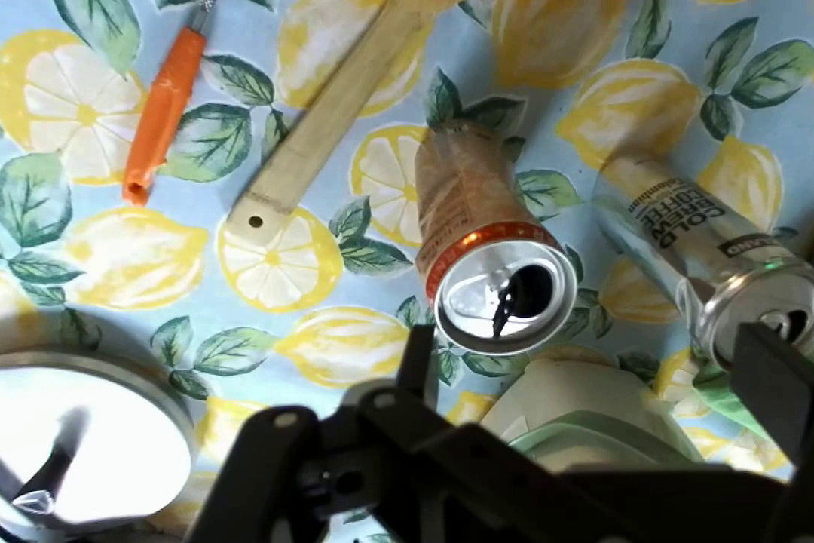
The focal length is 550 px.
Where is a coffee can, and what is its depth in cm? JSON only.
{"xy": [708, 234], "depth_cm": 24.8}
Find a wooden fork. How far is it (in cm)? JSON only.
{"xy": [324, 124], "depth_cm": 29.9}
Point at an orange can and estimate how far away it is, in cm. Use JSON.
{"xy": [484, 227], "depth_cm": 19.5}
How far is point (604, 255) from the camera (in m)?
0.378
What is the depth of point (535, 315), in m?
0.213
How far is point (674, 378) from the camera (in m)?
0.446
